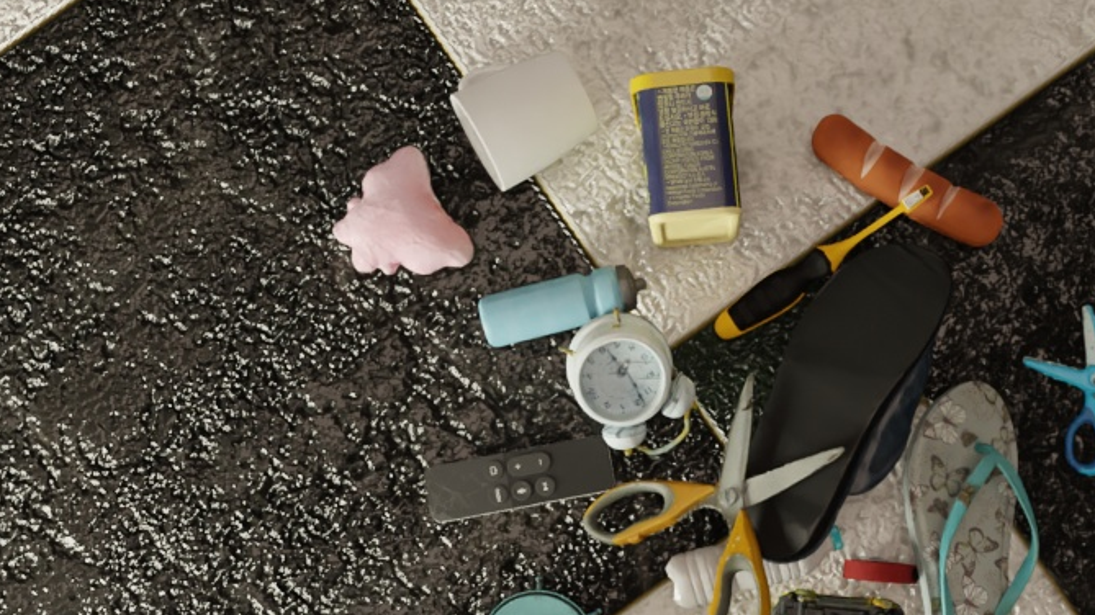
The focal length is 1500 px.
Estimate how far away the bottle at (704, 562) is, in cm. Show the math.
Endpoints: (672, 585), (840, 534)
True size: about 13.6 cm
Size in the image = sqrt((840 - 672)^2 + (585 - 534)^2) = 176 px
Depth = focal length * true size / size in the image = 1500 * 13.6 / 176 = 115.9 cm
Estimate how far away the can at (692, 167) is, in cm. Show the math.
Endpoints: (681, 69), (694, 245)
True size: about 13.2 cm
Size in the image = sqrt((694 - 681)^2 + (245 - 69)^2) = 176 px
Depth = focal length * true size / size in the image = 1500 * 13.2 / 176 = 112.5 cm
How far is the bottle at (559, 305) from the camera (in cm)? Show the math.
Endpoints: (482, 325), (639, 283)
True size: about 12.7 cm
Size in the image = sqrt((639 - 482)^2 + (325 - 283)^2) = 163 px
Depth = focal length * true size / size in the image = 1500 * 12.7 / 163 = 116.9 cm
